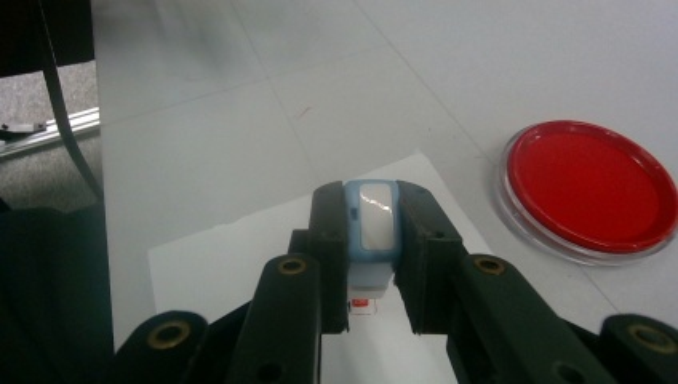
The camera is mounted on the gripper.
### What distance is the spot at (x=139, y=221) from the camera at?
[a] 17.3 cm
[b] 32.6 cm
[a]

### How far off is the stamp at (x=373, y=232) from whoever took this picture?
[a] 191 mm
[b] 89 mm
[b]

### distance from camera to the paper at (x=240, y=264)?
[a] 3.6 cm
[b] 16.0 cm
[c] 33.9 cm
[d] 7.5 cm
[b]

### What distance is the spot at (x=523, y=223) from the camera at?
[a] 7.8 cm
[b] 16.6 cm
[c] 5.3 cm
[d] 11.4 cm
[b]

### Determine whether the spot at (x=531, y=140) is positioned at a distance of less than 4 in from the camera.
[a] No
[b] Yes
[a]

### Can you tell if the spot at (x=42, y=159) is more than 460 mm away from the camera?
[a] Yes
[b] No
[a]

